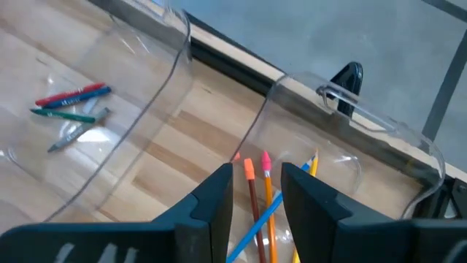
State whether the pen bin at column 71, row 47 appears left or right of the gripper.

I'd say left.

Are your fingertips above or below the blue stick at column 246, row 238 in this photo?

The fingertips appear above the blue stick at column 246, row 238 in the photo.

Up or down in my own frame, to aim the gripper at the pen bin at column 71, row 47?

You'd move up.

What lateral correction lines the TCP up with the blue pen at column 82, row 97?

Should be 21.7 cm to the left.

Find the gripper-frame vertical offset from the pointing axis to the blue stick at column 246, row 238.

It's 16.2 cm down.

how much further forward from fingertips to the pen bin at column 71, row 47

25.3 cm.

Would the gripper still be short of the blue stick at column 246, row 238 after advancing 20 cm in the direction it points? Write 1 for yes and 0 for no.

0

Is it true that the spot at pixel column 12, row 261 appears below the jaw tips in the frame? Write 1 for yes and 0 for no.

1.

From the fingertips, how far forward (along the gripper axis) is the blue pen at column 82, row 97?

About 21.0 cm along the axis.

